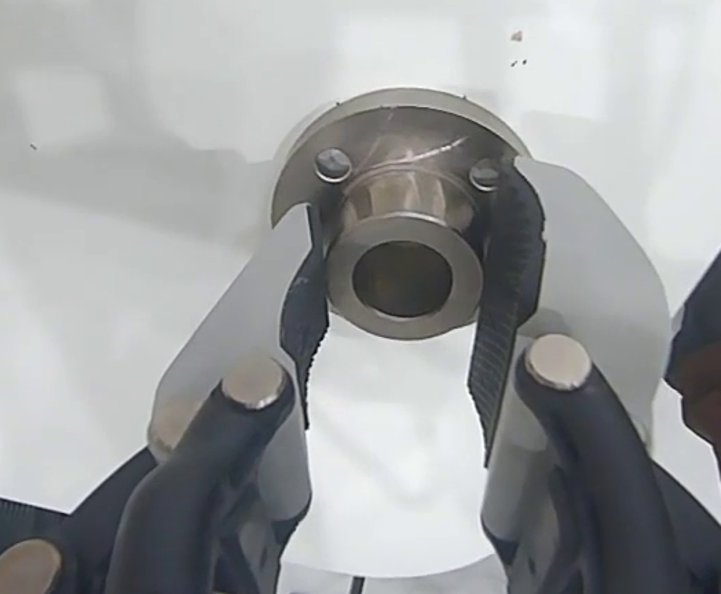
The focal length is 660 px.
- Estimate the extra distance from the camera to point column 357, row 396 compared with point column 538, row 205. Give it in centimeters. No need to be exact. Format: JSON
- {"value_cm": 8}
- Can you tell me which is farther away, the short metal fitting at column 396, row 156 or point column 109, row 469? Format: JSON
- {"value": "point column 109, row 469"}
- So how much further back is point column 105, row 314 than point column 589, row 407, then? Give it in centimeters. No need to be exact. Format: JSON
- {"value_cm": 9}
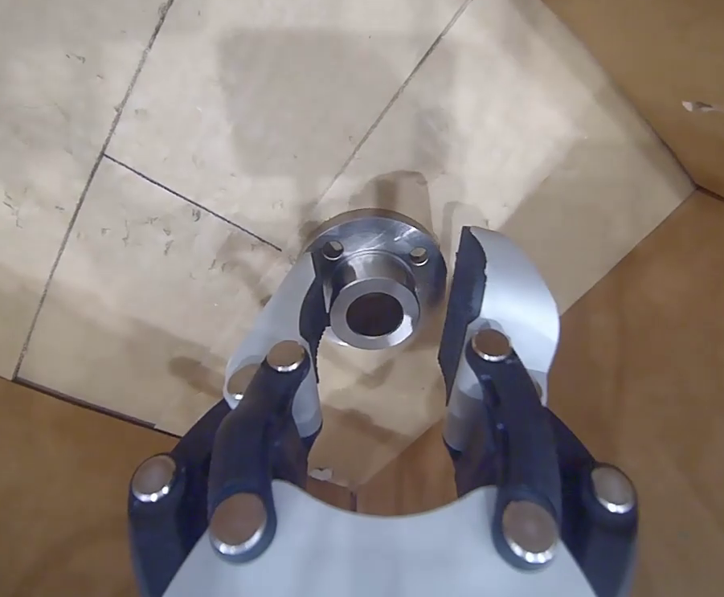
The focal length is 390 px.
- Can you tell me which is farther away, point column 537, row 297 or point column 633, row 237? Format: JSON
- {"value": "point column 633, row 237"}
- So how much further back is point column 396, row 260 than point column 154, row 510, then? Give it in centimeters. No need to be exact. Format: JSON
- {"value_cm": 6}
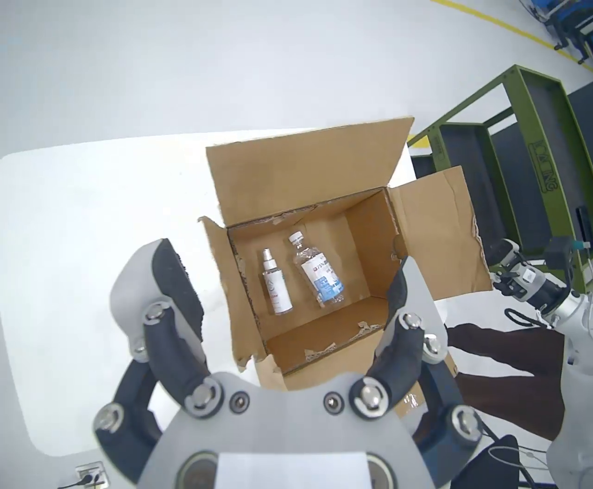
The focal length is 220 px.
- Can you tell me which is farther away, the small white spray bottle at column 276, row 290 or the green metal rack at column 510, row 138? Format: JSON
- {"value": "green metal rack"}
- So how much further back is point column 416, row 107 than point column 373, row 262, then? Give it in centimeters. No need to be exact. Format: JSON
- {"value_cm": 103}
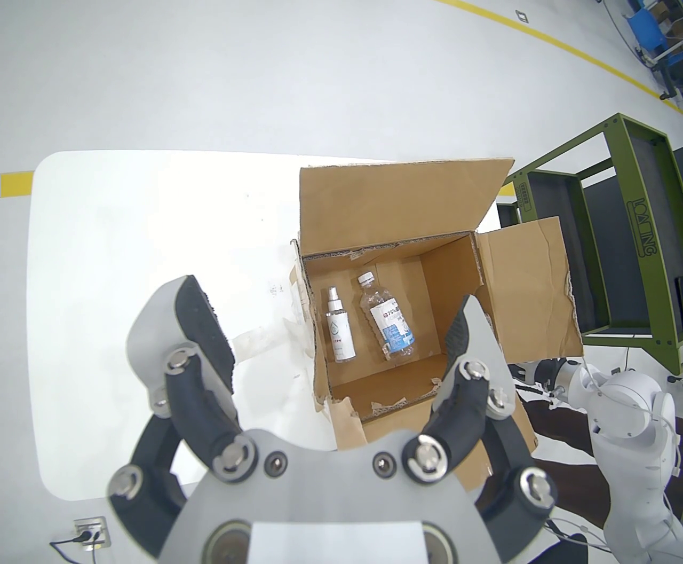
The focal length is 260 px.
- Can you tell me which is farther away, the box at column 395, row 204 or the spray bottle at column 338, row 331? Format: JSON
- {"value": "spray bottle"}
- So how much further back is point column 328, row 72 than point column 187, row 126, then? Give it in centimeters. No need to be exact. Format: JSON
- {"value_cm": 23}
